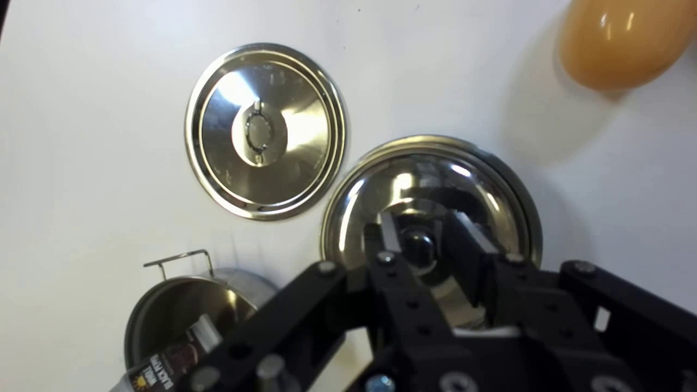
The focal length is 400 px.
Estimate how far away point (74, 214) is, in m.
0.283
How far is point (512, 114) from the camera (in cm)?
19.4
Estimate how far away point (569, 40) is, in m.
0.157
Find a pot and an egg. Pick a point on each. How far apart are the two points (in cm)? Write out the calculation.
Pot: pixel (168, 305), depth ≈ 24.0 cm
Egg: pixel (623, 44), depth ≈ 14.2 cm
Gap in the image plane ≈ 23.8 cm
Depth gap = 24.0 − 14.2 = 9.8 cm
Straight-line distance = √(gap in the image plane² + depth gap²) = √(23.8² + 9.8²) = 25.7 cm
